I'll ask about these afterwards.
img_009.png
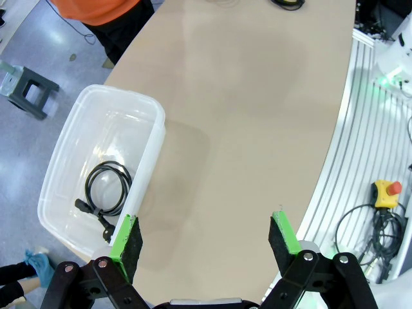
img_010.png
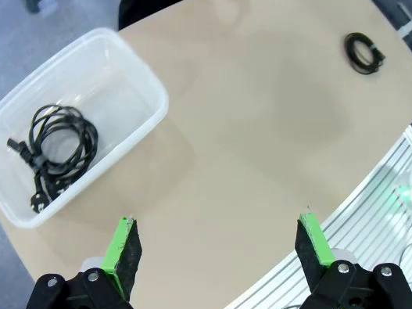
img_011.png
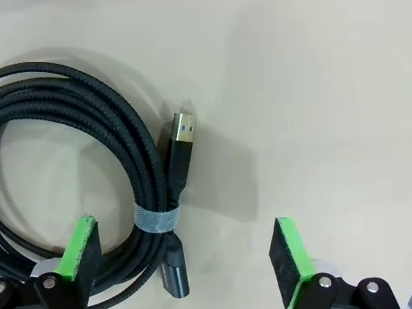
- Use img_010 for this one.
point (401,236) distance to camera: 0.738 m
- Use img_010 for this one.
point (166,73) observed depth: 0.573 m
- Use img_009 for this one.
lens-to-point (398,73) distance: 0.592 m
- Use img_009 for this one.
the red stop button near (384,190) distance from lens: 0.540 m
